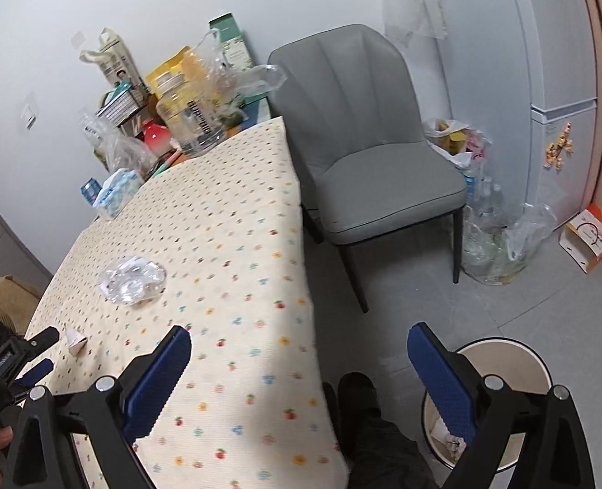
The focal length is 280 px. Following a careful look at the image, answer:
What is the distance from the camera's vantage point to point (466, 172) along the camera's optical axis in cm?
80.8

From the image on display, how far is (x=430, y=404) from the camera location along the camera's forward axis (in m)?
0.362

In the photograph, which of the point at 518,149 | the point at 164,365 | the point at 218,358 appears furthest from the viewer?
the point at 518,149

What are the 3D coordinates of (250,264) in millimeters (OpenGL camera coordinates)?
(-47, -18, -255)

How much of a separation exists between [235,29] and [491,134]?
98.8cm

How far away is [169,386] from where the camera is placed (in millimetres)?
85

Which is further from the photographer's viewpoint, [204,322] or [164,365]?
[204,322]

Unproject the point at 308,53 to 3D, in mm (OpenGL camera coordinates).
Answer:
(28, 668, -803)

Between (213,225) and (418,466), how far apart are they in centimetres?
42.3

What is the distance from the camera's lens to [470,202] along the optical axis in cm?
83.1

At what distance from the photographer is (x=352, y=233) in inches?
27.77

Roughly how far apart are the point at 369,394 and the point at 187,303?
65.3 cm

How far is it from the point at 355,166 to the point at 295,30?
0.566 m

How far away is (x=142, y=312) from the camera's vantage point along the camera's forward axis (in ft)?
0.879

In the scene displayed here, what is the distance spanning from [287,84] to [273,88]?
0.243 metres

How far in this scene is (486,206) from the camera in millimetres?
881

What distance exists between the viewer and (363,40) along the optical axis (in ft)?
2.442

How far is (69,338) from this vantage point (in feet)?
0.959

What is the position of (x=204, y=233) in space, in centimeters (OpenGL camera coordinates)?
(-11.9, 1.3, -32.9)

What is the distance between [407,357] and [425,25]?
3.969 ft

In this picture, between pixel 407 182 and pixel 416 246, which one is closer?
pixel 407 182

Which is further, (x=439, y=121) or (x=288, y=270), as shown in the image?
(x=439, y=121)

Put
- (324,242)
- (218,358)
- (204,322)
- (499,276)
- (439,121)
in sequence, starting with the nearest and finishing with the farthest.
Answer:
1. (218,358)
2. (204,322)
3. (499,276)
4. (439,121)
5. (324,242)
